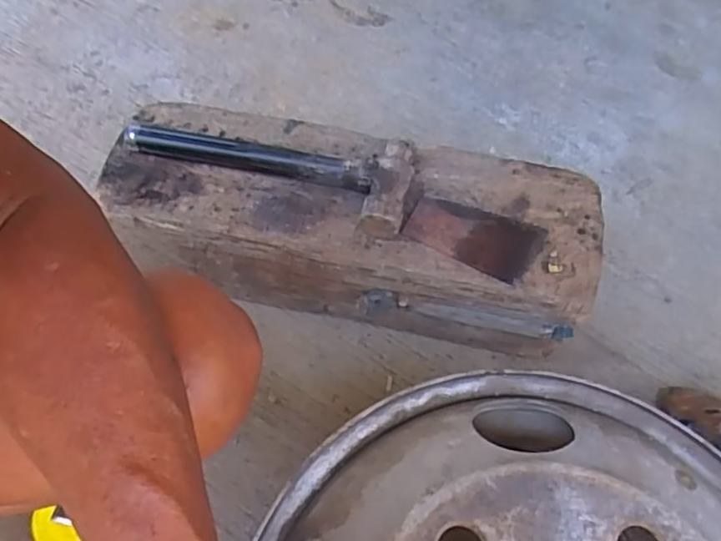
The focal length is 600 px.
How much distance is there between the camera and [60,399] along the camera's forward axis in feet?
0.78

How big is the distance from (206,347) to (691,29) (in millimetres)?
1005

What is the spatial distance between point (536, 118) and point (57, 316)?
2.461ft

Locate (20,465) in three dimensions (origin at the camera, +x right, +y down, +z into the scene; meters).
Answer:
(-0.180, 0.103, 0.318)

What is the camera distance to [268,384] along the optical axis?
64.7 centimetres

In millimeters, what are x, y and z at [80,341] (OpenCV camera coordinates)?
(-113, 28, 242)

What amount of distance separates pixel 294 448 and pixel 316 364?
0.09 meters

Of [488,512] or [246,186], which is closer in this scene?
[488,512]

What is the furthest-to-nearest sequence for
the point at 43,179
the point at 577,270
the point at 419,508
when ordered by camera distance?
the point at 577,270 > the point at 419,508 > the point at 43,179

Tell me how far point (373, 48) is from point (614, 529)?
2.338ft

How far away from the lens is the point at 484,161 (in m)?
0.62

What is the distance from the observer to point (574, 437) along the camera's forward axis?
0.45m

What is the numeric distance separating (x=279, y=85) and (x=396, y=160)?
1.103 feet

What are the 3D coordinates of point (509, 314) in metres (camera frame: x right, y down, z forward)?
(0.148, 0.043, 0.596)

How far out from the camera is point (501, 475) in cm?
41.9

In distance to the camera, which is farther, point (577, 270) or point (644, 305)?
point (644, 305)

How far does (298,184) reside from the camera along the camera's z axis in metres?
0.58

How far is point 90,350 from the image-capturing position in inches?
9.51

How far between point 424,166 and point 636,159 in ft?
1.33

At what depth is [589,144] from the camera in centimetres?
84.1

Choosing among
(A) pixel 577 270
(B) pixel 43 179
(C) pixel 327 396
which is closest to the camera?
(B) pixel 43 179

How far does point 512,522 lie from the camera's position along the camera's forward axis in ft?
1.33

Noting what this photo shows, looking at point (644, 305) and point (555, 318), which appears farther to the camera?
point (644, 305)
